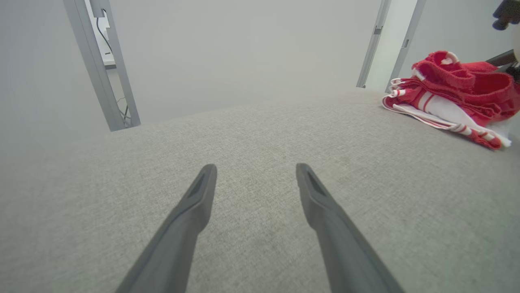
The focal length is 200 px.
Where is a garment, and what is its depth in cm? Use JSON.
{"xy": [459, 93], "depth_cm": 26.5}
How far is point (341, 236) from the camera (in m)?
0.064
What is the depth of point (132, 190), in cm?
14.7
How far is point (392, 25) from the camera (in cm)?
84.7
